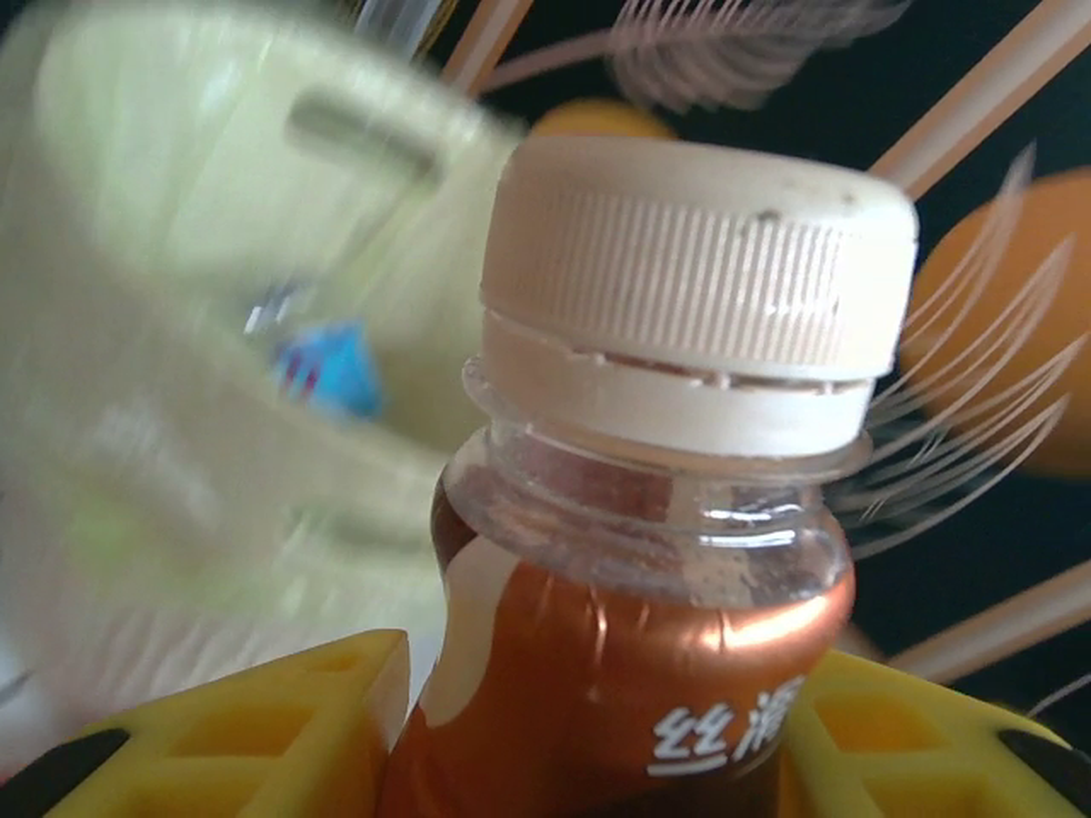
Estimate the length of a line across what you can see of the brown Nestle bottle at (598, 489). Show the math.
True size ~ 4.0 cm
Edge pixels: (450, 463), (841, 534)
Size in the image = sqrt((841 - 450)**2 + (534 - 463)**2) = 397 px
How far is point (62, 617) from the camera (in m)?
0.262
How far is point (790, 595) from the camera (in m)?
0.059
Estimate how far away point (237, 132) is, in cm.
33.2
